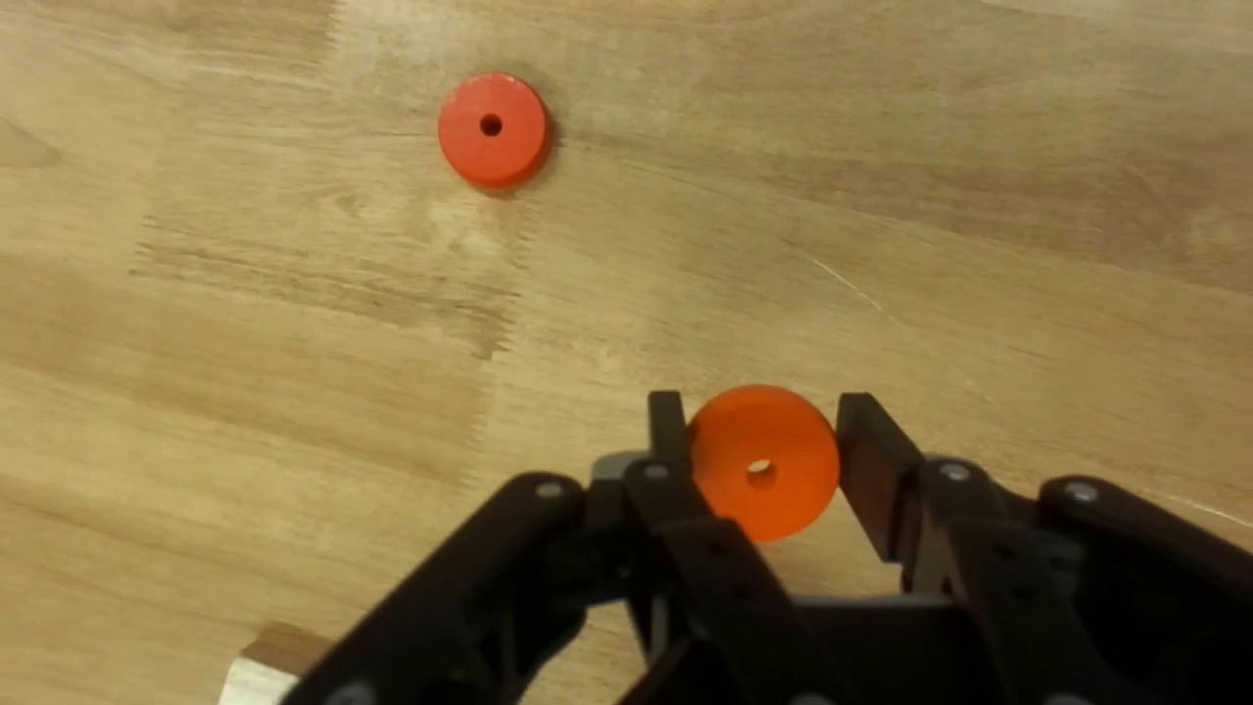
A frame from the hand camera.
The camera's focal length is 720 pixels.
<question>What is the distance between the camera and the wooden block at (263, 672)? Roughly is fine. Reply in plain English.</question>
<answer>The wooden block at (263, 672) sits 0.24 m from the camera.</answer>
